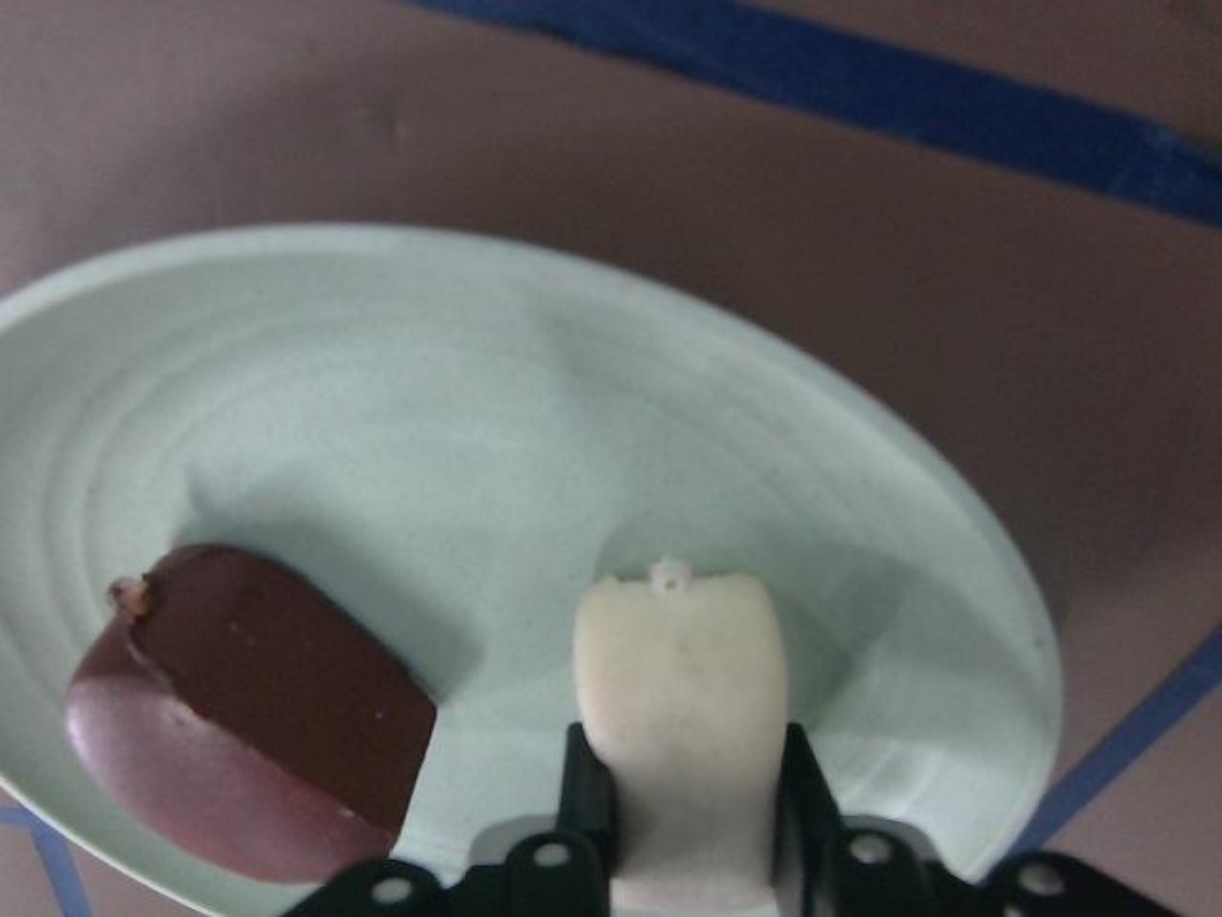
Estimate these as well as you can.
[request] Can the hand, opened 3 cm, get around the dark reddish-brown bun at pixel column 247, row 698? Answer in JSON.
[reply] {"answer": false}
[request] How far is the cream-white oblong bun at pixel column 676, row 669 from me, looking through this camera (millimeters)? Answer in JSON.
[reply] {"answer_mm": 140}
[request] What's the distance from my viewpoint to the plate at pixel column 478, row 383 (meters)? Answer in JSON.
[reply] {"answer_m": 0.133}
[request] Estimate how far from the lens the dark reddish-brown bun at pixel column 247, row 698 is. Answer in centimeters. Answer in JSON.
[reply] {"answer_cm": 14.2}
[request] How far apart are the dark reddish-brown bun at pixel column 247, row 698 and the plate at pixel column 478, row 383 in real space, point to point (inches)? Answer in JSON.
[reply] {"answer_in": 2.5}
